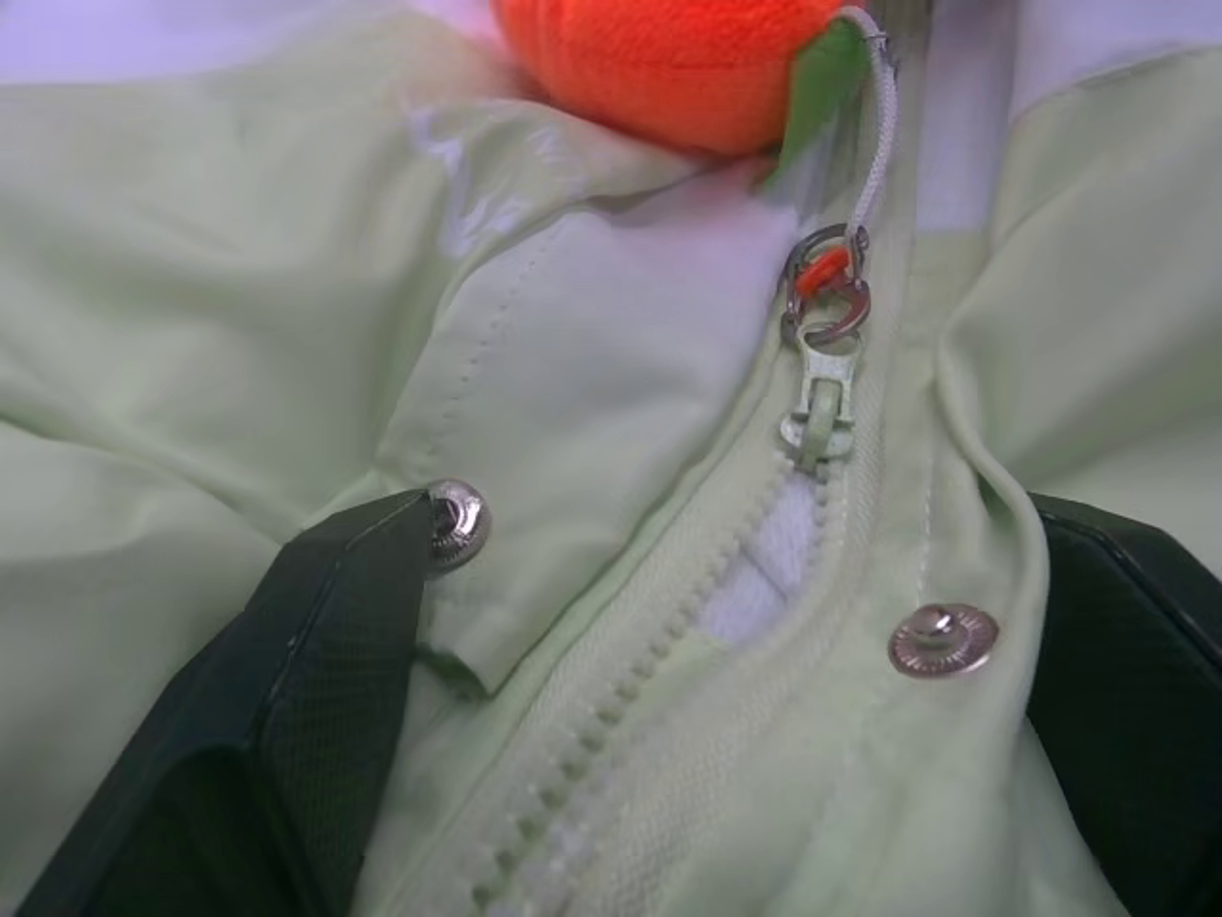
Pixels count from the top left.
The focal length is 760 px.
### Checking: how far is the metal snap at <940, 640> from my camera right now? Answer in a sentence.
The metal snap at <940, 640> has a depth from the camera of 8.1 cm.

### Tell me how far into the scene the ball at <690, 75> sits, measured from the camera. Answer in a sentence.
The camera sees the ball at <690, 75> at a depth of 10.8 cm.

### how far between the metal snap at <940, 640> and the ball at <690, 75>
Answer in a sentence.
Going straight from the metal snap at <940, 640> to the ball at <690, 75> covers 8.4 cm.

